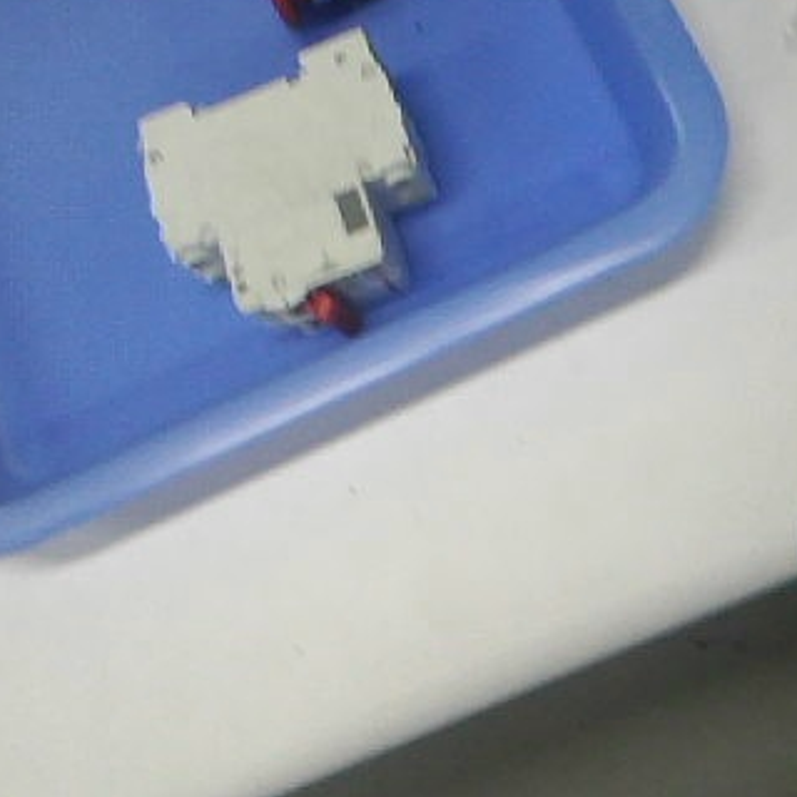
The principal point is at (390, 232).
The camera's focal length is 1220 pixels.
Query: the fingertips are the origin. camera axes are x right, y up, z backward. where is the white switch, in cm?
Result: -3.0, 4.6, -21.7
